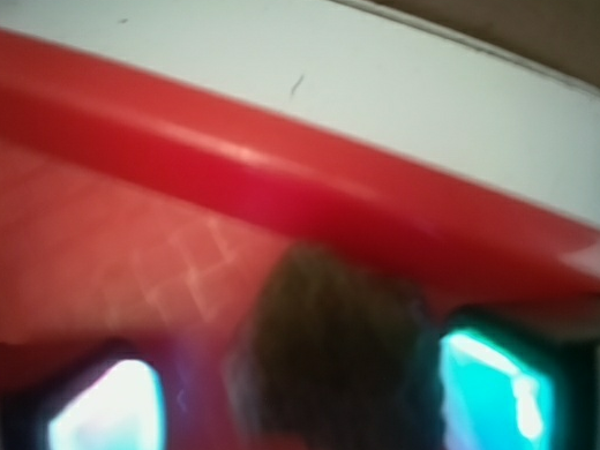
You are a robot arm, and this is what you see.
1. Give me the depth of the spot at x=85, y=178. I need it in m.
0.077 metres
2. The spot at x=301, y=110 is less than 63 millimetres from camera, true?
No
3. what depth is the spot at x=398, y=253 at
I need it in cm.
6.9 centimetres
